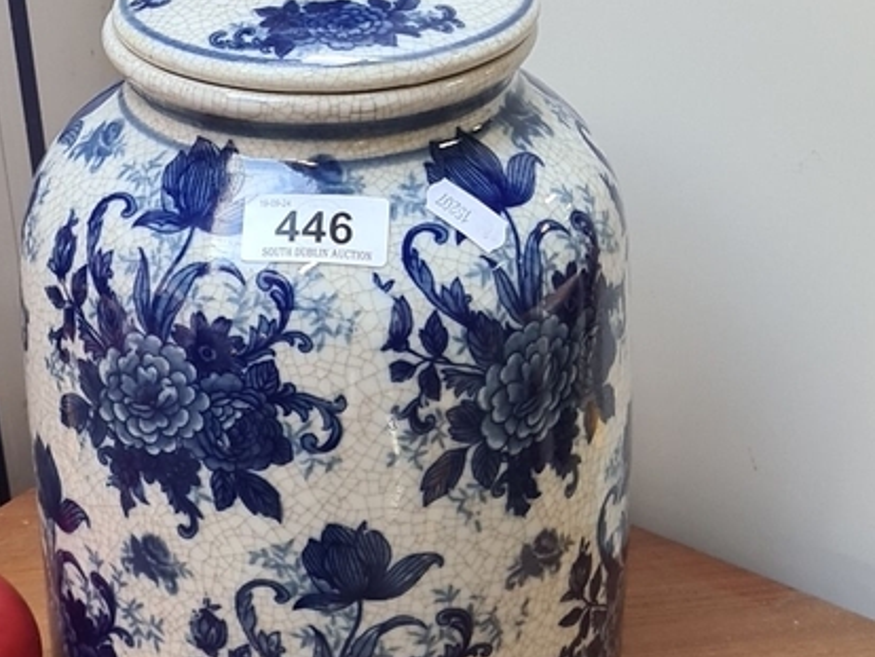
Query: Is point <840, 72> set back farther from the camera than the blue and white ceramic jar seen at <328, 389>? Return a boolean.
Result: true
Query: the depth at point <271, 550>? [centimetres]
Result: 76 centimetres or so.
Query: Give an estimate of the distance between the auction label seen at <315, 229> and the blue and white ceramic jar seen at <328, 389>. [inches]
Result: ~2 inches
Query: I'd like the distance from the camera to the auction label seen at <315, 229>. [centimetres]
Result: Around 74 centimetres.
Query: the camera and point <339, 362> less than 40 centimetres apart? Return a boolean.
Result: false
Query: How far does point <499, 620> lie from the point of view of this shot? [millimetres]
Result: Roughly 796 millimetres.
